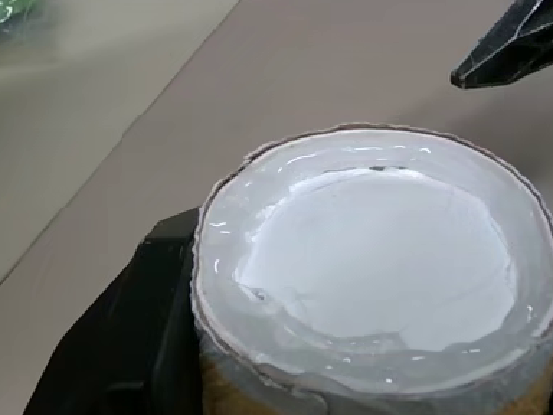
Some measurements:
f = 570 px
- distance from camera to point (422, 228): 7.2 centimetres
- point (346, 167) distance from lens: 8.1 centimetres
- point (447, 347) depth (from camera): 6.0 centimetres
